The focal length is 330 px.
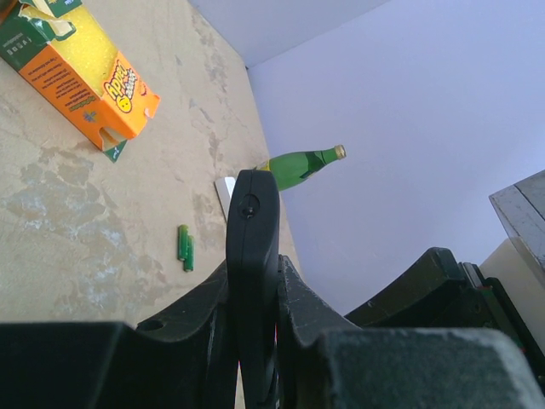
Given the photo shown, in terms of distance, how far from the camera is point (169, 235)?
37.6 cm

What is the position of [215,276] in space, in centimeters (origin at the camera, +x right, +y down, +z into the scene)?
(-2.1, 2.4, 11.3)

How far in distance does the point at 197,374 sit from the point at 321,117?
32.66 inches

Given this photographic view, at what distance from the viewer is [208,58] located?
25.36 inches

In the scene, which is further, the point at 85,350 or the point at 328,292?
the point at 328,292

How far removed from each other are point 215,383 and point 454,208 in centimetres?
75.7

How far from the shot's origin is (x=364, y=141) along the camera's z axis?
0.795 meters

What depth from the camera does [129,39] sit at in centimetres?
41.7

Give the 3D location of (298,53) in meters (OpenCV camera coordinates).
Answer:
(0.054, -0.406, 0.873)

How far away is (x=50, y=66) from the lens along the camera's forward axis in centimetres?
25.5

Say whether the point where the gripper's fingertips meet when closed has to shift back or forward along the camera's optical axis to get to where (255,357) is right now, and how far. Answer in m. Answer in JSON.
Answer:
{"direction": "back", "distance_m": 0.046}

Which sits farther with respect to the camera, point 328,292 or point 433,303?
point 328,292

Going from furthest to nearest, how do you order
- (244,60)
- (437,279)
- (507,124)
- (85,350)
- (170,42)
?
(244,60) > (507,124) > (170,42) > (437,279) > (85,350)

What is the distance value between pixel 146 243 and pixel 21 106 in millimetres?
156

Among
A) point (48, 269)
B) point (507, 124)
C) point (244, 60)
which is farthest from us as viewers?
point (244, 60)

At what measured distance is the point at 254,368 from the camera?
0.105 metres

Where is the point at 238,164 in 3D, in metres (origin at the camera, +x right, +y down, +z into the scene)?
(-0.074, -0.080, 0.628)

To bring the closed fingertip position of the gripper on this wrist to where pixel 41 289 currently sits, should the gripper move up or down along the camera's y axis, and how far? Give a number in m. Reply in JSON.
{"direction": "down", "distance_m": 0.033}

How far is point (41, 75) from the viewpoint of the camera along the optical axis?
0.261m

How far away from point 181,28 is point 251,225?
1.971 feet

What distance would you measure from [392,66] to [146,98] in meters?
0.655

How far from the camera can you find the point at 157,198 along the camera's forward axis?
37.7 centimetres

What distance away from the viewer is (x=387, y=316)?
17.1 cm

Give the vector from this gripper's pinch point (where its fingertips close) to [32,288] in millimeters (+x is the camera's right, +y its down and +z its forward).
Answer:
(-160, 31, 77)

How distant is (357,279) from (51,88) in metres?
0.680

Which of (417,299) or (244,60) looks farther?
(244,60)

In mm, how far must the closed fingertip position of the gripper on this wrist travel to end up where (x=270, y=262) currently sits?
65
